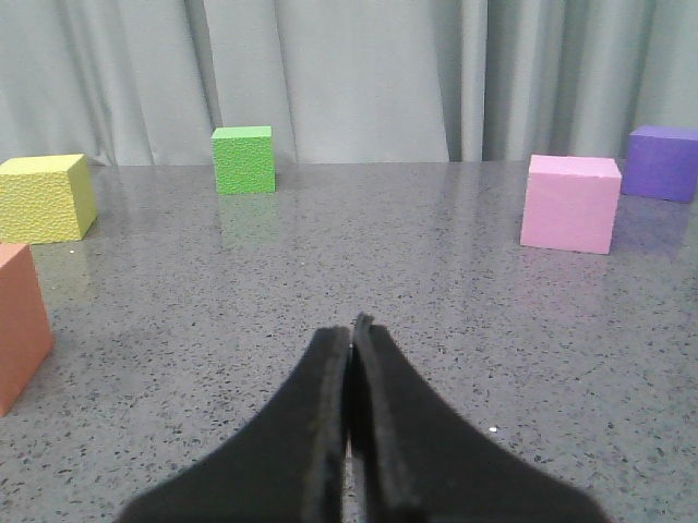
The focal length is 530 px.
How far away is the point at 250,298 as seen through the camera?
0.347m

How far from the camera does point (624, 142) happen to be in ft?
2.331

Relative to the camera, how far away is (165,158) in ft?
2.267

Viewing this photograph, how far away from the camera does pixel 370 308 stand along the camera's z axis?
329 mm

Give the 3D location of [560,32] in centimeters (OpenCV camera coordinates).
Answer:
(26.2, -25.6, 67.2)

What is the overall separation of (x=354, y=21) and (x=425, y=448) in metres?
0.636

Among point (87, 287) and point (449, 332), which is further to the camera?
point (87, 287)

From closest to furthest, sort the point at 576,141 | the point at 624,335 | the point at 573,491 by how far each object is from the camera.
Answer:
the point at 573,491
the point at 624,335
the point at 576,141

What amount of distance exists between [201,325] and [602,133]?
0.575 metres

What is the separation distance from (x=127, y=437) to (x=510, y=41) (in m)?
0.615

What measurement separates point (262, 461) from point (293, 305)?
27.1 centimetres

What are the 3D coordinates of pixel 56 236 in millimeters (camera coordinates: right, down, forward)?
(-242, 0, 445)

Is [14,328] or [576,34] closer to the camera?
[14,328]

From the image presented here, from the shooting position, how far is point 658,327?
30.3 centimetres

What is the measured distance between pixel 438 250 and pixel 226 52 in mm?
377

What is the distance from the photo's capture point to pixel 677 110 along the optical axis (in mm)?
678

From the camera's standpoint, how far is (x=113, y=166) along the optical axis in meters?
0.701

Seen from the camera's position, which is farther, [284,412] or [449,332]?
[449,332]

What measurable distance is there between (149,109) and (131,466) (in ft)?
1.763

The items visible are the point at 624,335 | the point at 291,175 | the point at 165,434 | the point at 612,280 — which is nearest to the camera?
the point at 165,434

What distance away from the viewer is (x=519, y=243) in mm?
423

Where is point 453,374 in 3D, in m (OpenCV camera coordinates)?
(0.051, 0.068, 0.267)

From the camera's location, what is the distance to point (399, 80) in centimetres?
65.5
